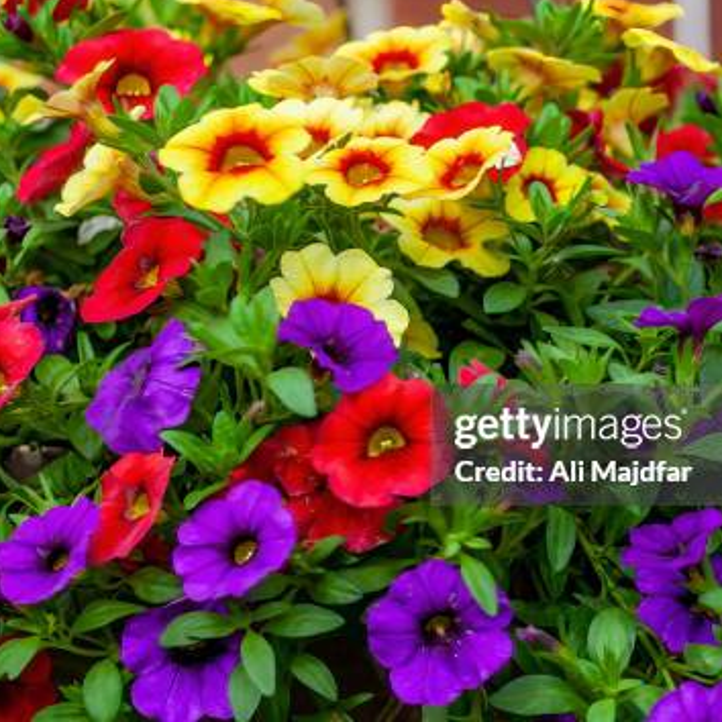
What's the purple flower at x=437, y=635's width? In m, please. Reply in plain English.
Close to 0.029 metres.
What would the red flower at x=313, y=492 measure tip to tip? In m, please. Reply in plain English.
Roughly 0.033 metres.
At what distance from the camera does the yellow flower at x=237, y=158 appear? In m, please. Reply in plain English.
Its depth is about 0.551 metres.
